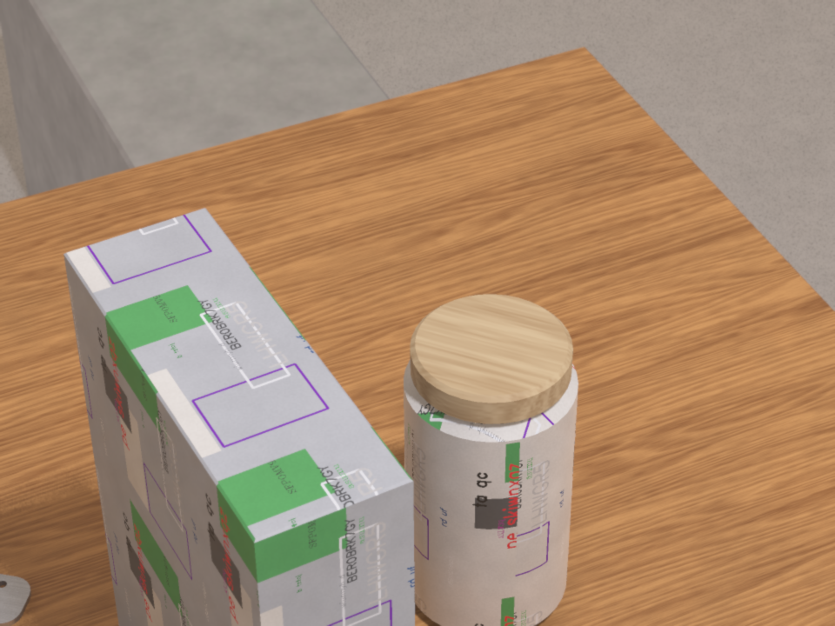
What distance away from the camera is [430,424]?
81.4cm

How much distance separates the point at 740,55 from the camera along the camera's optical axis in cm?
286.3

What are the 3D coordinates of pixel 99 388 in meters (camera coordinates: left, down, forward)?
(0.114, 0.027, 0.752)

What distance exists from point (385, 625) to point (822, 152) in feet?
6.88

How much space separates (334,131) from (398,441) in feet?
0.82

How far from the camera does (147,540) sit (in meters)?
0.76

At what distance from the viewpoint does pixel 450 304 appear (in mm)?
838

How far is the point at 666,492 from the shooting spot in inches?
37.48

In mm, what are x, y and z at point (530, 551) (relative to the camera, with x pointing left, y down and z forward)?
(-46, 97, 852)

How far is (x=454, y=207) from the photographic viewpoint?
3.652 feet

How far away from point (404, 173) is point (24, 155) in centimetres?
150.1

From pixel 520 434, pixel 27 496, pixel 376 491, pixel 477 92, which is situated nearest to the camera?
pixel 376 491

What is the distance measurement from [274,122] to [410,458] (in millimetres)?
1264

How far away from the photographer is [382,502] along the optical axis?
64.8 centimetres

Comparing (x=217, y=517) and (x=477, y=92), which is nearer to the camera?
(x=217, y=517)

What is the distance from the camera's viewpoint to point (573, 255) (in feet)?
3.55

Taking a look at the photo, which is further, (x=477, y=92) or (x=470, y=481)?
(x=477, y=92)
